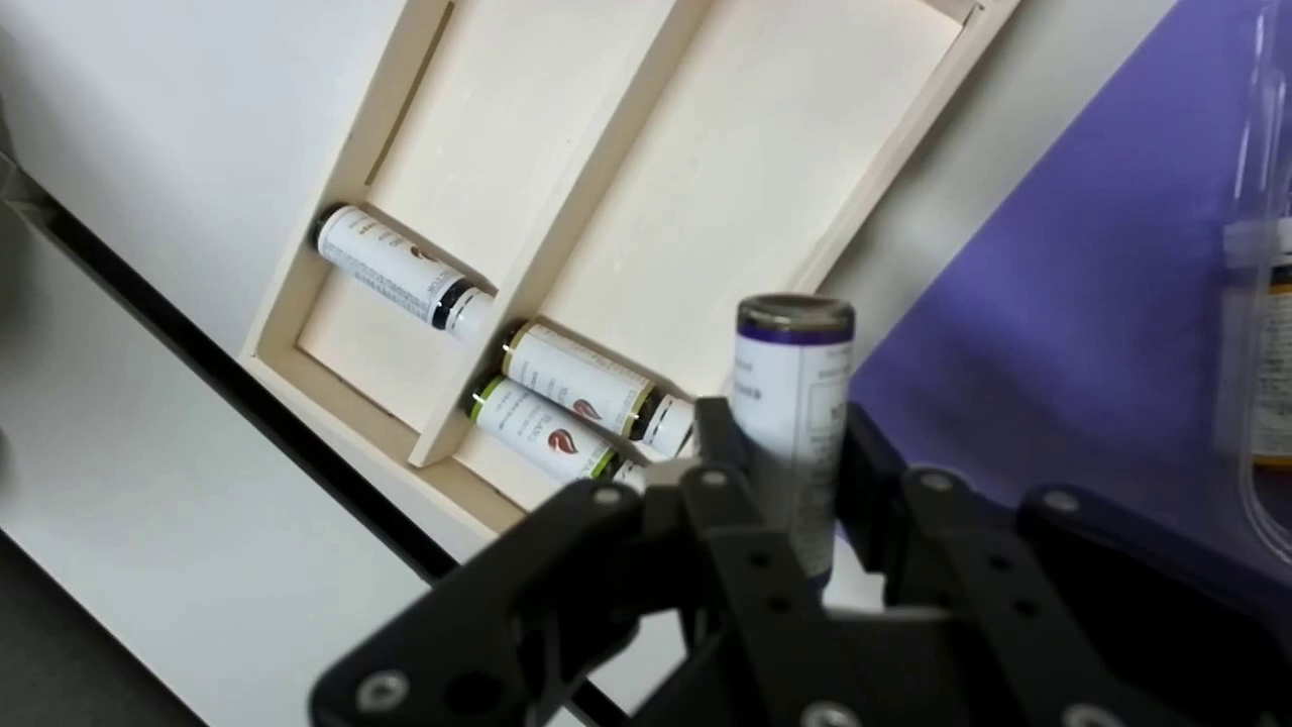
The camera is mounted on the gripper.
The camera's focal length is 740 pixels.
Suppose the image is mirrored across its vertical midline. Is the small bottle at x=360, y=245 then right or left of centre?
Right
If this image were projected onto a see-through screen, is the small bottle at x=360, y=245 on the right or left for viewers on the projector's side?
Left
